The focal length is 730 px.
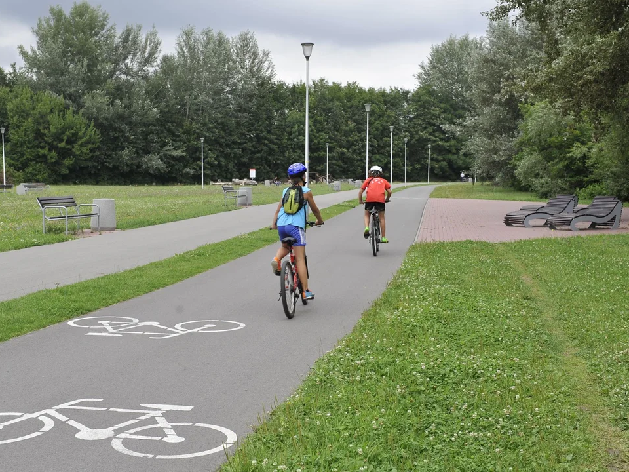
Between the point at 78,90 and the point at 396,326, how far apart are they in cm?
7499

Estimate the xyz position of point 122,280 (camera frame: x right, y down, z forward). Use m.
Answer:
(-2.75, 0.63, 10.42)

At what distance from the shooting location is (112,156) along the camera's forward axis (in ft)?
256

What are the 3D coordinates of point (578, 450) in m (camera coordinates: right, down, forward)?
(1.44, 1.17, 4.05)

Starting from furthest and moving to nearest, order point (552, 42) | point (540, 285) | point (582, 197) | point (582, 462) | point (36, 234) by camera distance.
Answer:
point (582, 197) > point (552, 42) > point (36, 234) > point (540, 285) > point (582, 462)

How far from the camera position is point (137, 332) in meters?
7.40

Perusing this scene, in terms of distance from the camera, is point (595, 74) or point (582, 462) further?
point (595, 74)

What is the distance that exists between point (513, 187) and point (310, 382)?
48.2m

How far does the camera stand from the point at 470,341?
667 cm

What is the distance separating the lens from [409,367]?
5680 millimetres

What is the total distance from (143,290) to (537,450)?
6.87 m

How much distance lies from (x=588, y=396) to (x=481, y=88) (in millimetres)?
46628

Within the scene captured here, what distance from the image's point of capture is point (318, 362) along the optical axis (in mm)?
5960

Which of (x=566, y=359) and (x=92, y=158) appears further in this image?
(x=92, y=158)

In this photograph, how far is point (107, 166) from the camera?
78.6 meters

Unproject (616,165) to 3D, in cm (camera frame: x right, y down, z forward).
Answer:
(1116, -261, 2750)

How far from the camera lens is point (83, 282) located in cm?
1015

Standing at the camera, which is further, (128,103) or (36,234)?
(128,103)

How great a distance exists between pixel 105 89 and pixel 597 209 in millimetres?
65279

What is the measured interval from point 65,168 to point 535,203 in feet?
176

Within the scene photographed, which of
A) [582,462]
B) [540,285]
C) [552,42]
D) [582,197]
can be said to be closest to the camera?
[582,462]

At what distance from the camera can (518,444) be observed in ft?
13.5

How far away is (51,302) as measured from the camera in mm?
8617
